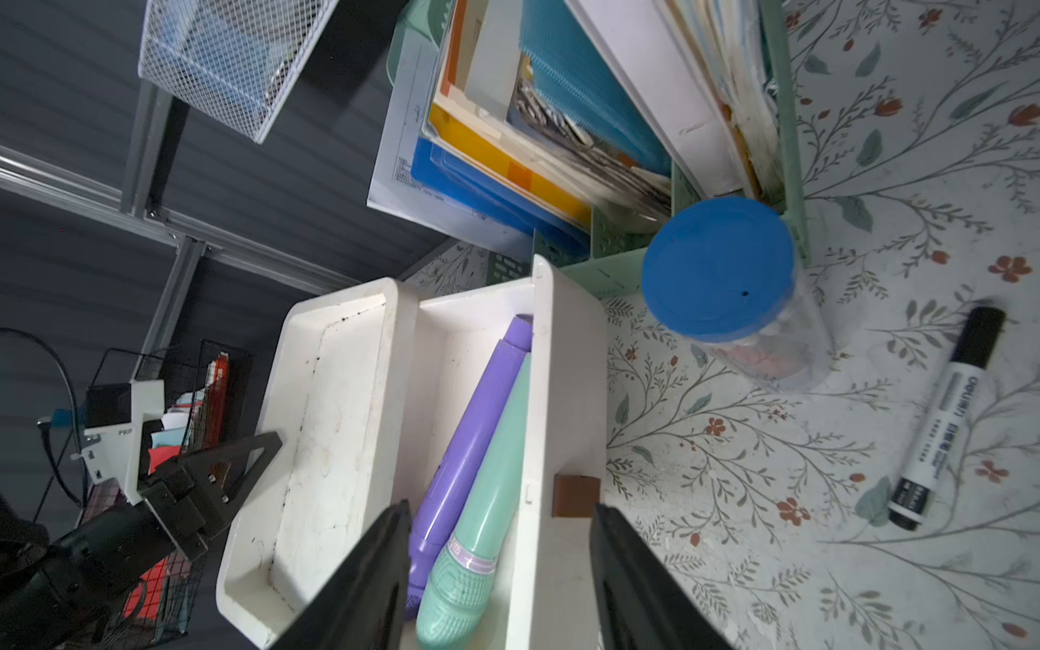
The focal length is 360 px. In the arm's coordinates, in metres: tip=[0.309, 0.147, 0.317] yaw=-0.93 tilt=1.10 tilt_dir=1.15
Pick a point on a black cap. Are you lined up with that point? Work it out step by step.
Black cap: at (901, 520)
Spot straight below the gripper: (766, 506)
Gap right in the picture ~ 0.076 m
Gap up in the picture ~ -0.005 m
Picture right, in the arm's axes = (cos(yaw), sin(yaw)) = (cos(-0.93), sin(-0.93)) = (0.598, -0.802)
Picture up, in the arm's axes = (-sin(yaw), cos(yaw)) = (0.802, 0.598)
Move = gap right * picture right + gap up * picture up = 0.076 * (0.598, -0.802) + (-0.005) * (0.802, 0.598) = (0.041, -0.064) m
New position = tip + move = (0.309, 0.147) + (0.041, -0.064) = (0.350, 0.083) m
Distance to move = sqrt(0.041**2 + (-0.064)**2) = 0.076 m
Lined up (within 0.02 m)? 0.076 >= 0.02, so no
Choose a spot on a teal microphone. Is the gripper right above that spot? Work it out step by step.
Teal microphone: at (460, 583)
Spot straight below the gripper: (766, 506)
Gap right in the picture ~ -0.149 m
Gap up in the picture ~ -0.044 m
Picture right, in the arm's axes = (cos(yaw), sin(yaw)) = (cos(-0.93), sin(-0.93)) = (0.598, -0.802)
Picture up, in the arm's axes = (-sin(yaw), cos(yaw)) = (0.802, 0.598)
Move = gap right * picture right + gap up * picture up = -0.149 * (0.598, -0.802) + (-0.044) * (0.802, 0.598) = (-0.124, 0.093) m
New position = tip + move = (0.309, 0.147) + (-0.124, 0.093) = (0.185, 0.240) m
Distance to move = sqrt((-0.124)**2 + 0.093**2) = 0.155 m
Lined up (within 0.02 m)? 0.155 >= 0.02, so no
